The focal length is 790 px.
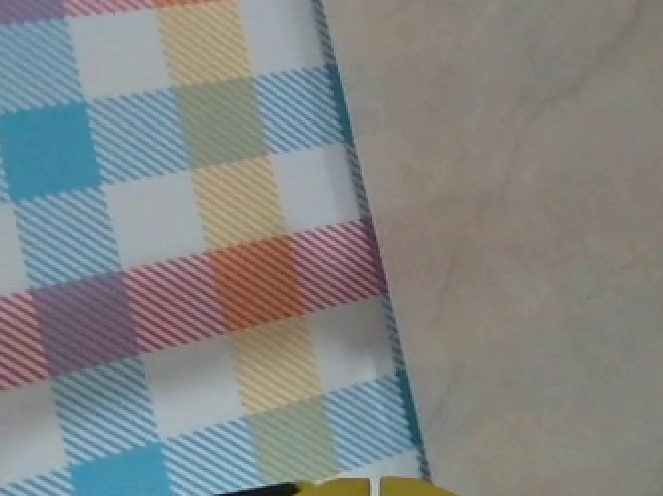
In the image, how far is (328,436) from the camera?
0.849 meters

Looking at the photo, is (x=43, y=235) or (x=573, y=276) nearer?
(x=573, y=276)

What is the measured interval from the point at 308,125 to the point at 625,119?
0.492 m

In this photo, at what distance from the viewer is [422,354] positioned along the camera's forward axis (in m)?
0.758

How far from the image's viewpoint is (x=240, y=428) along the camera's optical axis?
82.3cm

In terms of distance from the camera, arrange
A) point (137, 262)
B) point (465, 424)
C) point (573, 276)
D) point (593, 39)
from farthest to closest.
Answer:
1. point (137, 262)
2. point (465, 424)
3. point (573, 276)
4. point (593, 39)

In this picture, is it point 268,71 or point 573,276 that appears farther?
point 268,71

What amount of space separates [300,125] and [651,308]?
512 mm

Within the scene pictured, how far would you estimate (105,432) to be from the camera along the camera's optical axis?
787mm

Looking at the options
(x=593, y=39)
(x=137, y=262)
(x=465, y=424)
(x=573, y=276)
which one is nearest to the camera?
(x=593, y=39)

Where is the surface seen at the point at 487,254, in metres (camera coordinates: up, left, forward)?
(-0.004, -0.118, 0.594)

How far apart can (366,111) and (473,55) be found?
0.224 meters

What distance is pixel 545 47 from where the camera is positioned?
0.467 metres

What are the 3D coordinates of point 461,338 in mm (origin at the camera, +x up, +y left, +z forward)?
(-77, -111, 671)

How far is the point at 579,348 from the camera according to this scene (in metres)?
0.503

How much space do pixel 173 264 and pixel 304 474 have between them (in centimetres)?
26.0

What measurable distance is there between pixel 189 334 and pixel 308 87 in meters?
0.296

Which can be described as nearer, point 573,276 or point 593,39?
point 593,39

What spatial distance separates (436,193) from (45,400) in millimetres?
428

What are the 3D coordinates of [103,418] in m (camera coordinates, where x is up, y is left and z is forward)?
(-0.167, 0.223, 0.787)

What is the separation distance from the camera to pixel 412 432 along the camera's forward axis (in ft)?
2.875

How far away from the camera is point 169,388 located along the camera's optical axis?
2.644ft

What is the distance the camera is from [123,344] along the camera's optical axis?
797 mm
